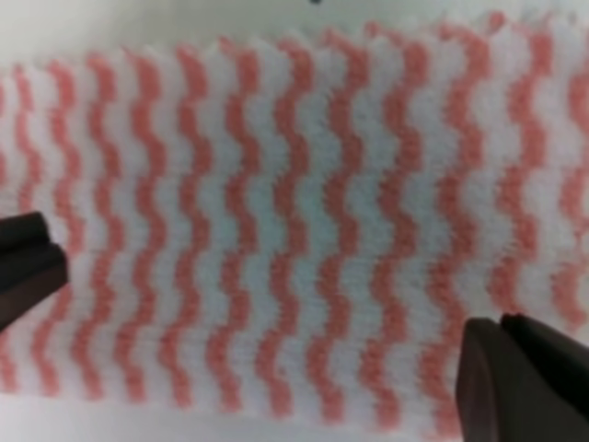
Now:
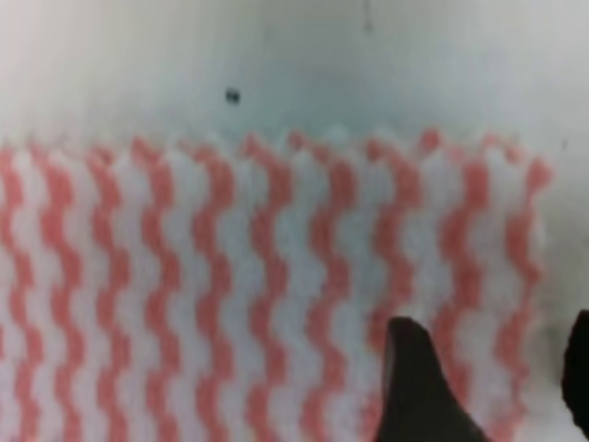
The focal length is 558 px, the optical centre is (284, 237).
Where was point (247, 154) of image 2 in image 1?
[325, 43]
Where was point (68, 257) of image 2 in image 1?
[154, 146]
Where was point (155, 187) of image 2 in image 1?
[239, 77]
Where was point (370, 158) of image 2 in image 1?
[442, 38]
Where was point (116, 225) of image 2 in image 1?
[200, 114]
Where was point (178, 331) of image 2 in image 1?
[256, 210]
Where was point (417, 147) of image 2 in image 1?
[487, 25]
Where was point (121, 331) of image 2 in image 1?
[202, 214]
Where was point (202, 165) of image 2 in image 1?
[284, 52]
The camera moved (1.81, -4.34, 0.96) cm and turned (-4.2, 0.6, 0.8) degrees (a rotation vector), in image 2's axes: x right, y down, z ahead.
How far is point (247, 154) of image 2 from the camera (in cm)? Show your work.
Same point in image 1: (325, 43)
Lens distortion: small
Corrected for the turn = (325, 43) rotated by (4.2, -0.6, -0.8) degrees = (317, -5)
Disparity in y = -5 - 154 = -159 px
Pixels from centre = -5 - 237 = -242 px
Depth = (focal length * move down - pixels from centre * move ahead) / disparity = (558 * (-4.34) - (-242) * 0.96) / (-159) = (-2421.72 - (-232.32)) / (-159) = -2189.4 / (-159) = 13.8 cm
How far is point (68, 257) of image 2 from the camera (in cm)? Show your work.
Same point in image 1: (154, 146)
Lens distortion: small
Corrected for the turn = (154, 146) rotated by (4.2, -0.6, -0.8) degrees = (144, 105)
Disparity in y = 105 - 257 = -152 px
Pixels from centre = 105 - 237 = -132 px
Depth = (focal length * move down - pixels from centre * move ahead) / disparity = (558 * (-4.34) - (-132) * 0.96) / (-152) = (-2421.72 - (-126.72)) / (-152) = -2295 / (-152) = 15.1 cm
